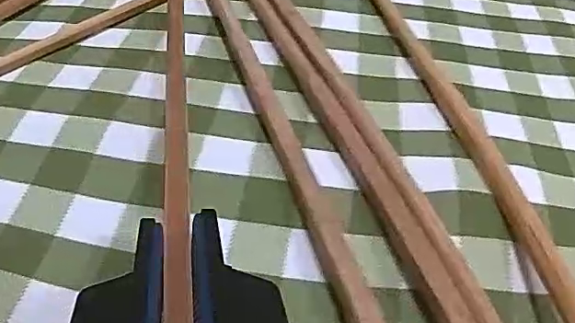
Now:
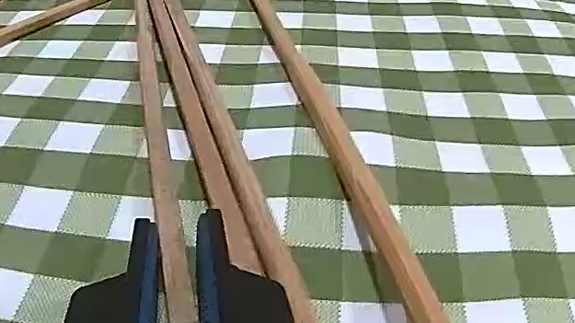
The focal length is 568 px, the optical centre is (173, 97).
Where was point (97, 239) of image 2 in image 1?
[270, 276]
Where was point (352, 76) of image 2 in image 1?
[486, 97]
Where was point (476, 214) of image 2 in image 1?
out of view
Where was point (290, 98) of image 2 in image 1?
[436, 121]
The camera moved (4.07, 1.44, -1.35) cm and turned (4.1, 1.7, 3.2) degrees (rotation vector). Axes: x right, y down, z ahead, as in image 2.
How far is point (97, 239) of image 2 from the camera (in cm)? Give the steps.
Match in image 1: (270, 276)
Lens distortion: too large to triangulate
Estimated depth ≈ 13.8 cm
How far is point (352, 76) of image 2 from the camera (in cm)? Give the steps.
Match in image 1: (486, 97)
Lens distortion: too large to triangulate
Estimated depth ≈ 18.9 cm
